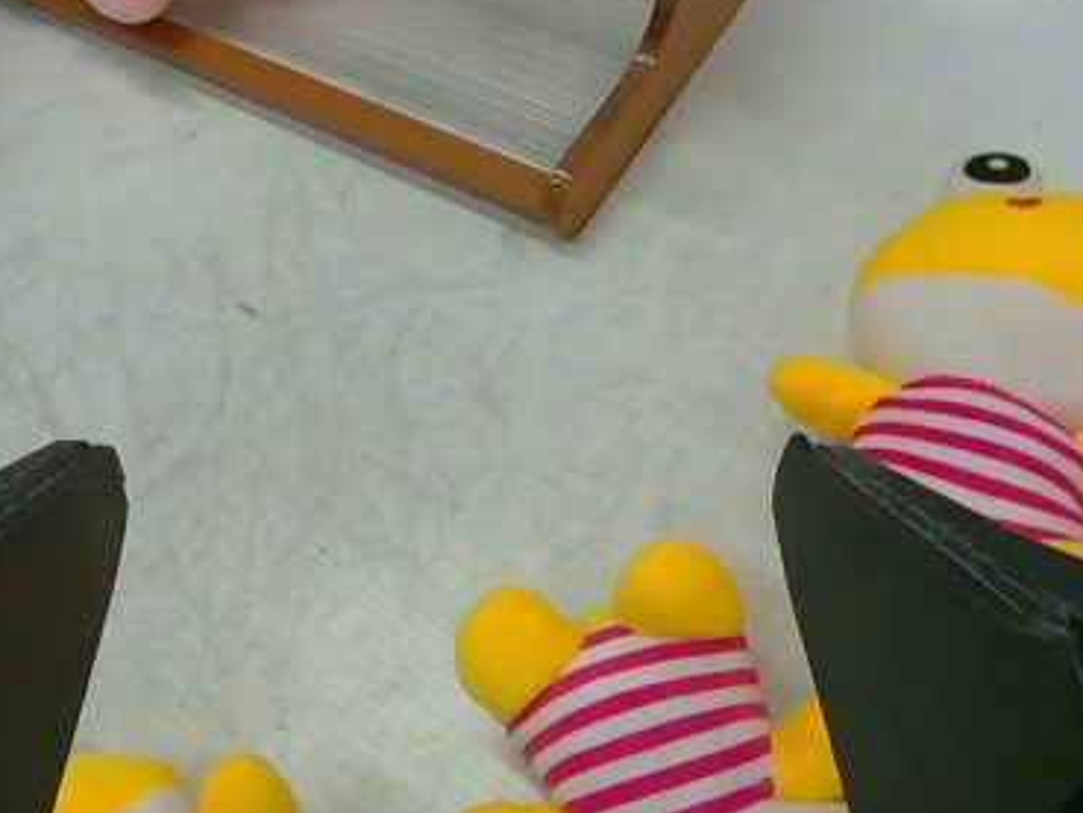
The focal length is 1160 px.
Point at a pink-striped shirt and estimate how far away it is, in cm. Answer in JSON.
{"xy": [647, 741], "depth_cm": 34.6}
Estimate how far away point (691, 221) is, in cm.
52.6
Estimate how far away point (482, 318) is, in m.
0.519
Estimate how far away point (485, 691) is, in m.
0.370
